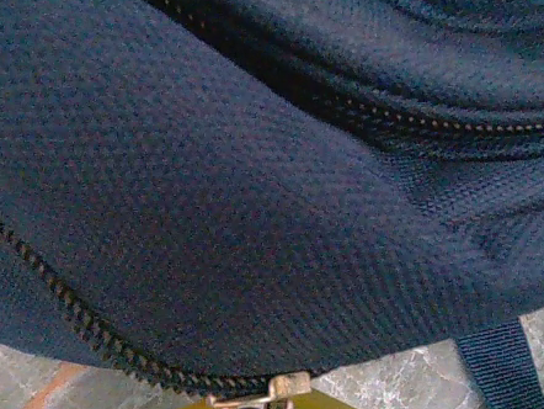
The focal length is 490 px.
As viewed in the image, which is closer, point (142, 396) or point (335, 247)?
point (335, 247)

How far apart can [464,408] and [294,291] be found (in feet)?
0.32

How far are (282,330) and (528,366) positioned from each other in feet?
0.36

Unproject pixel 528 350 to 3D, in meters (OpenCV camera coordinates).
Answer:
(0.077, 0.044, 0.146)

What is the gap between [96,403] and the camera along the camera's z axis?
111mm

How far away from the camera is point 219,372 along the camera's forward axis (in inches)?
2.75

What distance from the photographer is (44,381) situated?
0.11 meters

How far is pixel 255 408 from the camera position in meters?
0.07

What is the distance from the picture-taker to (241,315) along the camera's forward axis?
6.9cm

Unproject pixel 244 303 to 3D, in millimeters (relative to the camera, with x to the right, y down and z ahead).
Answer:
(-4, 14, 68)

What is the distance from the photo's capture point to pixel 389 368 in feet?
0.44

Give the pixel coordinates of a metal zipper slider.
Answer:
(257, 403)

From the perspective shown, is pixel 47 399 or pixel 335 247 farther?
pixel 47 399

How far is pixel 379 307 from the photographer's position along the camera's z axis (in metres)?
0.07

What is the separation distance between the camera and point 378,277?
69 mm

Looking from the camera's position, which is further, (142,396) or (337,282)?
(142,396)

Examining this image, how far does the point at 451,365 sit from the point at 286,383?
0.09 metres
